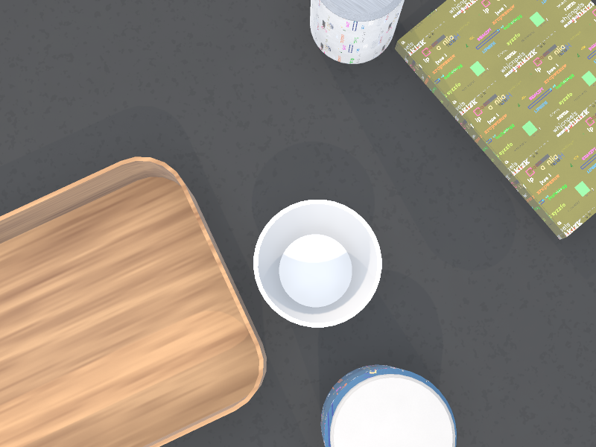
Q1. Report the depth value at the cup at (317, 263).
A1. 82.7 centimetres.

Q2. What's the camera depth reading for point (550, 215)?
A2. 81.3 centimetres.

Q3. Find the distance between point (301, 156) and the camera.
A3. 84.0 centimetres.

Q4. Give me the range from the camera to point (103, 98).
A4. 84.5 centimetres.

